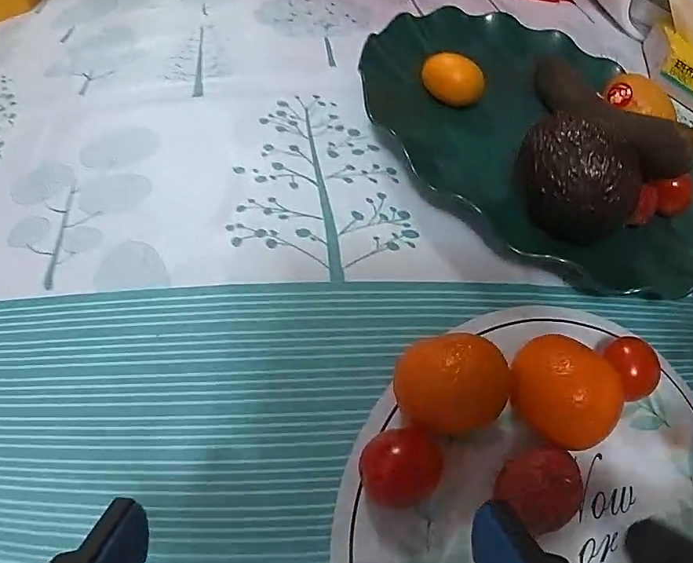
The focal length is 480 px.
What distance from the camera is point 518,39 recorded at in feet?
1.034

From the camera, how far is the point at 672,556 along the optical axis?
3.76 inches

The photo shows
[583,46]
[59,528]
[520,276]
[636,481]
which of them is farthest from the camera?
[583,46]

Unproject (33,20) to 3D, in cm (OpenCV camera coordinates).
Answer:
(-27.1, -25.9, 32.9)

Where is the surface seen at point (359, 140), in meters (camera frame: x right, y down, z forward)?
(0.008, -0.076, 0.250)

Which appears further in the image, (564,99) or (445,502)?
(564,99)

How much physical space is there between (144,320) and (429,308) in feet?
0.383

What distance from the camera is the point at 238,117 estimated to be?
0.253 m

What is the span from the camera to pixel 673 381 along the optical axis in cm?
19.9

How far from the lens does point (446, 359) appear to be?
0.151 m

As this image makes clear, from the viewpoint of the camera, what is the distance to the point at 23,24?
12.83 inches

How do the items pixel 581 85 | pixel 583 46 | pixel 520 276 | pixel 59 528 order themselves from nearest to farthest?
pixel 59 528 → pixel 520 276 → pixel 581 85 → pixel 583 46

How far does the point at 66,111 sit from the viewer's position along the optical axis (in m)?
0.251

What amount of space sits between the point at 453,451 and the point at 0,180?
0.270m

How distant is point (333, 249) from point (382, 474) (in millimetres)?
102

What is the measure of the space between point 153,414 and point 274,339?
0.179 feet

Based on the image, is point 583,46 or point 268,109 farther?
point 583,46

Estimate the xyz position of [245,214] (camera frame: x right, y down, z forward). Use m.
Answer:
(-0.045, -0.031, 0.216)

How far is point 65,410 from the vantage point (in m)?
0.158

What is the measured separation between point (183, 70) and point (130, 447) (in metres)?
0.232

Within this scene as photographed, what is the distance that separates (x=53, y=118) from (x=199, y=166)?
0.380ft

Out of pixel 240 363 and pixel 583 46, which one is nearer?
pixel 240 363

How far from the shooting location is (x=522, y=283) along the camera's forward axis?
0.701 ft
